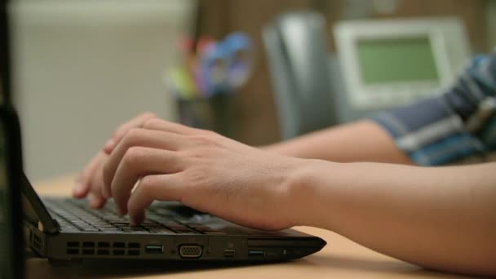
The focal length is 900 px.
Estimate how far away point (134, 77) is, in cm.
150.4
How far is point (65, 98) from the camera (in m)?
1.49
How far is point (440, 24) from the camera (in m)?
1.16
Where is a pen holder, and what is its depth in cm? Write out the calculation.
Location: (206, 113)
Edges: (178, 109), (229, 116)
Size in pixels = sqrt((229 - 178)**2 + (116 - 109)**2) = 51 px
Physical size ~ 7.5 cm
Depth = focal length * physical size / size in pixels = 900 * 7.5 / 51 = 132.4 cm
